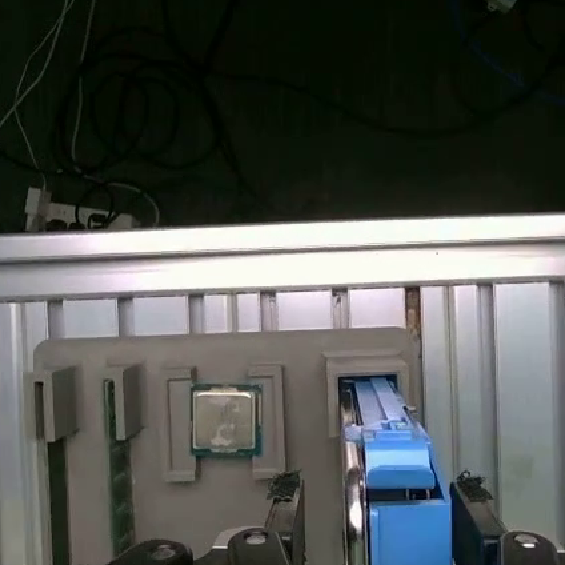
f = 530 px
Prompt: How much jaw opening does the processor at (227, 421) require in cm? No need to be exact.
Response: 4 cm

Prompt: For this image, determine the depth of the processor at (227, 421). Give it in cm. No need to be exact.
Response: 27 cm

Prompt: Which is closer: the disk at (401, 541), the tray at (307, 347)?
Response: the disk

